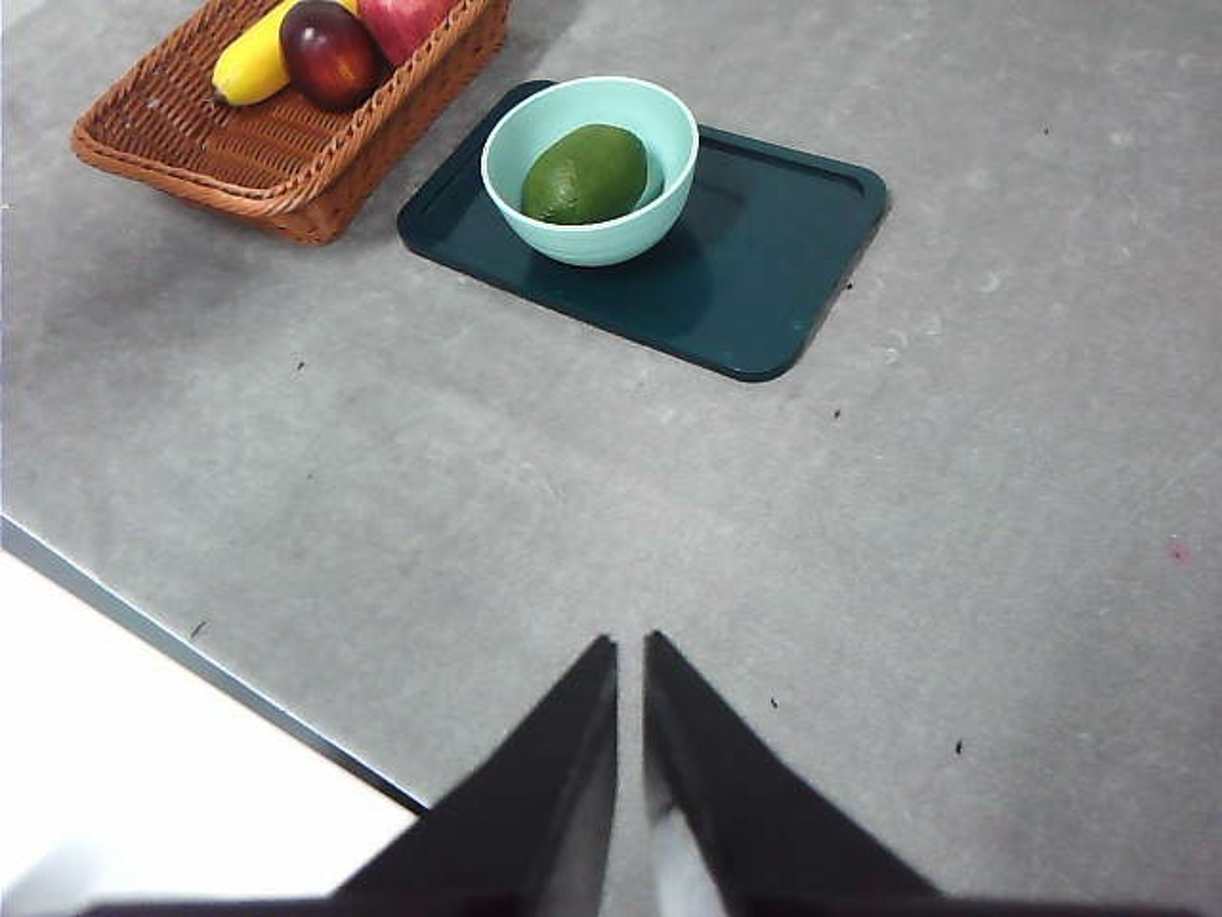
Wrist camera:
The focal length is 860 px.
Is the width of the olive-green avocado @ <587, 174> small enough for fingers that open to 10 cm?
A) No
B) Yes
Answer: B
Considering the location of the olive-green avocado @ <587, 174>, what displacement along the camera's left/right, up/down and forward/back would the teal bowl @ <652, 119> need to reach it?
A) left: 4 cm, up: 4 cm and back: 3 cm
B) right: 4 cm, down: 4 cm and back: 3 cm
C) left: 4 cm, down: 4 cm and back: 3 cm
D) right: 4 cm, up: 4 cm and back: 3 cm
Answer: C
